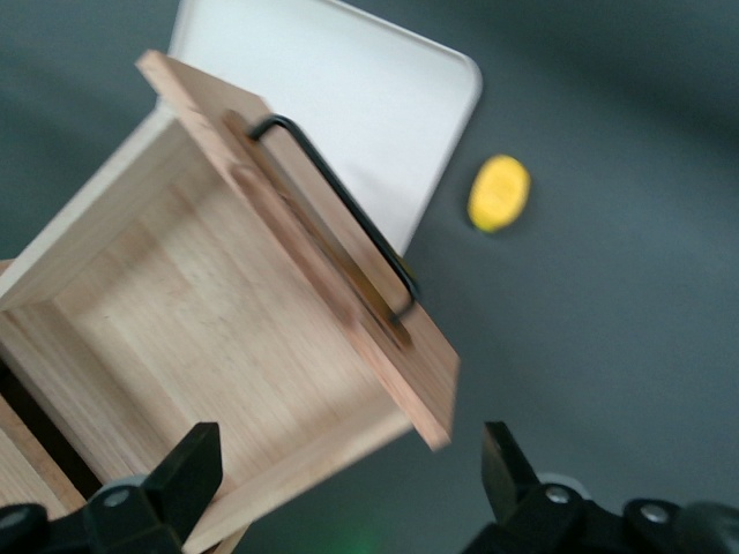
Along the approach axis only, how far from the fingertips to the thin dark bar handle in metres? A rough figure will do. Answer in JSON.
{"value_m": 0.14}
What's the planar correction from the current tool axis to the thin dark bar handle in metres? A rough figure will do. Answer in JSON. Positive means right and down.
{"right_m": -0.05, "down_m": -0.13}
